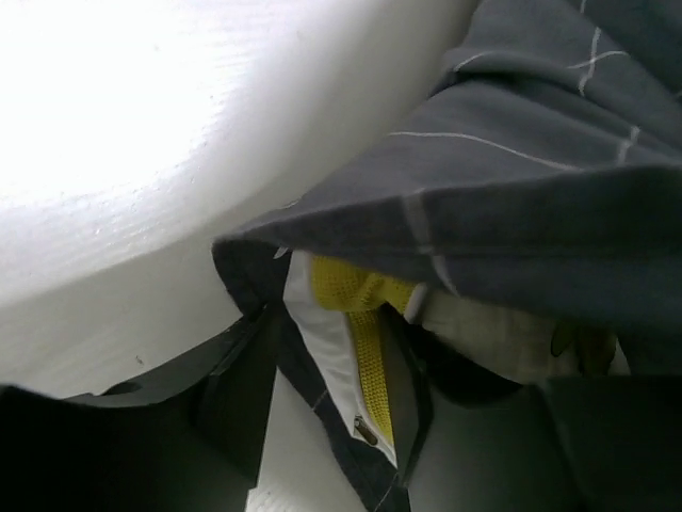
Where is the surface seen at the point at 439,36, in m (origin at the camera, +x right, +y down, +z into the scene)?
(0.055, -0.131, 0.244)

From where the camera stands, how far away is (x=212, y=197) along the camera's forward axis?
0.14 m

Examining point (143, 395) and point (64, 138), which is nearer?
point (143, 395)

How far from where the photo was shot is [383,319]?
4.97 inches

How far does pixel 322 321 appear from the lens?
0.14 m

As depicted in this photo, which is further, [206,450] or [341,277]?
[341,277]

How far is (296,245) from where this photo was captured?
0.333 ft

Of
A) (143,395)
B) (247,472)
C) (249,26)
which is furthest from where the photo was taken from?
(249,26)

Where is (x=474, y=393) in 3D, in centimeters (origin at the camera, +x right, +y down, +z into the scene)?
(2.1, 2.2, 6.8)

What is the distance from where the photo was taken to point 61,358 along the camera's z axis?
111mm

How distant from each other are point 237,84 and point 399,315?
0.10 meters

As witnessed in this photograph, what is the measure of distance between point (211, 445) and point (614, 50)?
0.821 ft

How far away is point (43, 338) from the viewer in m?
0.11

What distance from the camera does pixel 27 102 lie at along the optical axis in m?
0.10

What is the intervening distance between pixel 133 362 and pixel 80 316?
0.02 m

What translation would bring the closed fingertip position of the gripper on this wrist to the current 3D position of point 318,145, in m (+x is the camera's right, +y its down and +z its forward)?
(-0.006, -0.065, 0.029)

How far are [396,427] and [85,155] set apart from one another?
0.363ft

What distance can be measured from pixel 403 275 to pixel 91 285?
0.09 meters

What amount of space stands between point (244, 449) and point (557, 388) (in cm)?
8.6

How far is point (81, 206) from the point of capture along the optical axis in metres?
0.11

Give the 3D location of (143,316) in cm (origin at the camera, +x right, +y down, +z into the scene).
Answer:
(-6.3, 1.7, 12.7)

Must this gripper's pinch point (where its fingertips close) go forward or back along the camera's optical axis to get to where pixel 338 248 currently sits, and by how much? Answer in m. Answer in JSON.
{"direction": "back", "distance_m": 0.054}

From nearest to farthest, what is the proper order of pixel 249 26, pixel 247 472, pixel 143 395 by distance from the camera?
pixel 143 395
pixel 247 472
pixel 249 26

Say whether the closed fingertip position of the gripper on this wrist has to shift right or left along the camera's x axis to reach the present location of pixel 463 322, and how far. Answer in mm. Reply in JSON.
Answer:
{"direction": "right", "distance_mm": 38}

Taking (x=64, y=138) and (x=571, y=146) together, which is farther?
(x=571, y=146)

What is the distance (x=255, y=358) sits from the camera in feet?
0.37

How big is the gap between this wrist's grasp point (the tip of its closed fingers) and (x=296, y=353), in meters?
0.03
